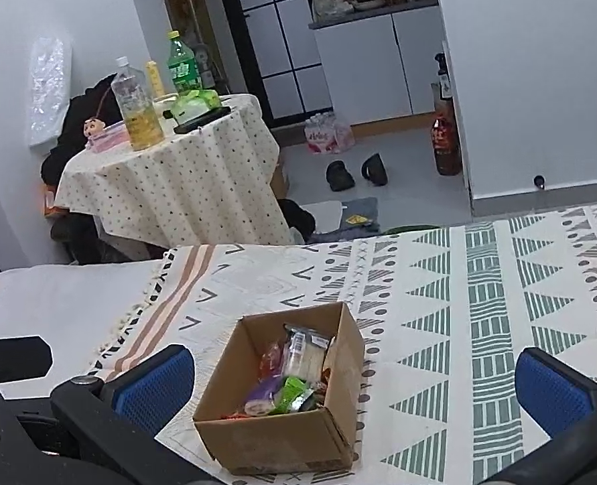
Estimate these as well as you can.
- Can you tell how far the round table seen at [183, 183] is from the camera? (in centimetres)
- ~116.3 centimetres.
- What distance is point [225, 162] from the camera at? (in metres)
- ~1.200 metres.
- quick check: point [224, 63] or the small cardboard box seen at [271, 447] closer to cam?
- The small cardboard box seen at [271, 447].
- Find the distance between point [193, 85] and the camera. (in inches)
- ~50.9 inches.
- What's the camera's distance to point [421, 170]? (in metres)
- ~2.335 metres.
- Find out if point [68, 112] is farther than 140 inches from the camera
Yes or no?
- No.
